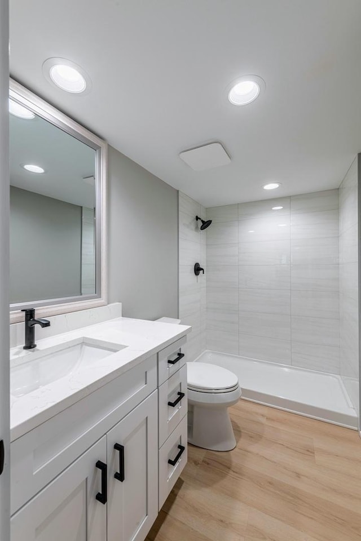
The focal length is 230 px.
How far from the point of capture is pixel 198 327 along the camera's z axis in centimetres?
301

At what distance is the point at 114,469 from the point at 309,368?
2.57 meters

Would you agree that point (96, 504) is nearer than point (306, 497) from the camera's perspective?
Yes

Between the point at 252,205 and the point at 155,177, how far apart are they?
4.76 ft

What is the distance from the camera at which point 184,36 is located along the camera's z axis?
0.87 metres

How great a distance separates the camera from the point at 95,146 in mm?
1486

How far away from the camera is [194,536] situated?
1.10 metres

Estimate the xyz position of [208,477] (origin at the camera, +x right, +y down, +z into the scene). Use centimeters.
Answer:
(18, 130, 142)

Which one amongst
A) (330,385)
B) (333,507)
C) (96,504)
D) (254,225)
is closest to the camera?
(96,504)

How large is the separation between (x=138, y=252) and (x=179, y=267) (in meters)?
0.72

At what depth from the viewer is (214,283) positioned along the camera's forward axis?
127 inches

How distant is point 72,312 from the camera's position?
129 centimetres

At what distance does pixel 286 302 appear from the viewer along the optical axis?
9.11 feet

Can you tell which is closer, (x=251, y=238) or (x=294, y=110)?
(x=294, y=110)

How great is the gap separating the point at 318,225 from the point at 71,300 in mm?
2657

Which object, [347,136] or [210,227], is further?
[210,227]

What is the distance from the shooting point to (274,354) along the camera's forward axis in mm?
2826

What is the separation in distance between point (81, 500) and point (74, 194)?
56.4 inches

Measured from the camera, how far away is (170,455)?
3.93ft

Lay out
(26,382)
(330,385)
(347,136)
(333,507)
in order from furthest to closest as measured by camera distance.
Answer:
(330,385), (347,136), (333,507), (26,382)

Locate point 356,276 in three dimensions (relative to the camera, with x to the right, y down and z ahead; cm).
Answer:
(142, 5, 183)

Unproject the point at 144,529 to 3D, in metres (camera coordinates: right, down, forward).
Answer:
(-0.15, 1.08, 0.94)

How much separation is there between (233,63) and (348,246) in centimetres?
182
